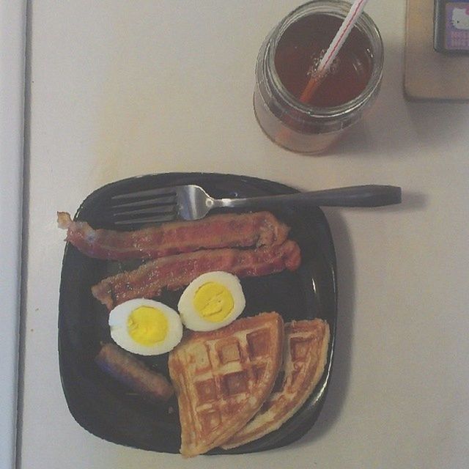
(1) Which object is bigger overall: the silver fork at (203,201) or the waffle piece at (224,378)? Use a full sentence.
Solution: Comparing the real dimensions of the silver fork at (203,201) and the waffle piece at (224,378), the bigger is the silver fork.
(2) Hey, how wide's the black square plate at (259,294)? Answer in inches. No need to be exact. Use a full sentence.
Solution: Width-wise, the black square plate at (259,294) comes in at 9 inches.
(3) Distance from the waffle piece at (224,378) to the dark brown drink at (310,54)? Answer in inches. No need to be exact. Use a full sentence.
Solution: The vector from the dark brown drink at (310,54) to the waffle piece at (224,378) has a length of 9 inches.
(4) Grasp planning: width of the waffle piece at (224,378)? Answer in inches. No need to be exact. Use a full sentence.
Solution: A gripper closing on the waffle piece at (224,378) needs an opening of about 3 inches.
(5) Tell me if the dark brown drink at (310,54) would slide into a 4 inches opening without touching the sides.
Solution: Yes.
